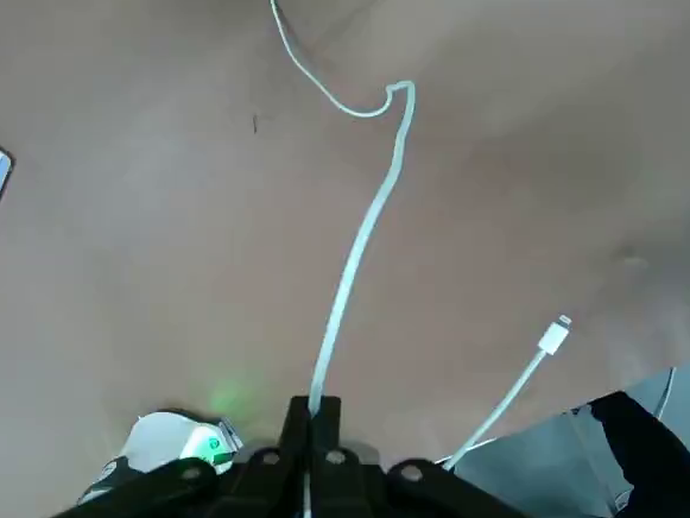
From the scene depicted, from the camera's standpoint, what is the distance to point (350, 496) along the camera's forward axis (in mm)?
88

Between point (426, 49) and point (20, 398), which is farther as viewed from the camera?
point (20, 398)

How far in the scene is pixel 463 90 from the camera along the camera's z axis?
0.510 metres

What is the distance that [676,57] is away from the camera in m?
0.474

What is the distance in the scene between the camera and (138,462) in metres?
0.601

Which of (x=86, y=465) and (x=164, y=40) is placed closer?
(x=164, y=40)

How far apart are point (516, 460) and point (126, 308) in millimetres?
1260

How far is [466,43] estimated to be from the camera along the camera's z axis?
49.7 centimetres

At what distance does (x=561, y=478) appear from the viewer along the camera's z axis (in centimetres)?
139.5

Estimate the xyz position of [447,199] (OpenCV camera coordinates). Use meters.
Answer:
(0.120, -0.070, 0.544)

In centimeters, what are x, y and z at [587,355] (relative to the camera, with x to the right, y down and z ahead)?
(30.3, 12.1, 57.2)

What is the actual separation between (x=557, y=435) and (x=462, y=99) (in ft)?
3.975

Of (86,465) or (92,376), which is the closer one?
(92,376)

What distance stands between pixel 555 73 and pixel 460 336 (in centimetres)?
32.1

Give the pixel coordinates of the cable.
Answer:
(359, 246)

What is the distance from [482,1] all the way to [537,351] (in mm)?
408

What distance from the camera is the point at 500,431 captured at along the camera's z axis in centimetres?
61.7

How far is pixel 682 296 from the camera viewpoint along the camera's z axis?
53.7 cm
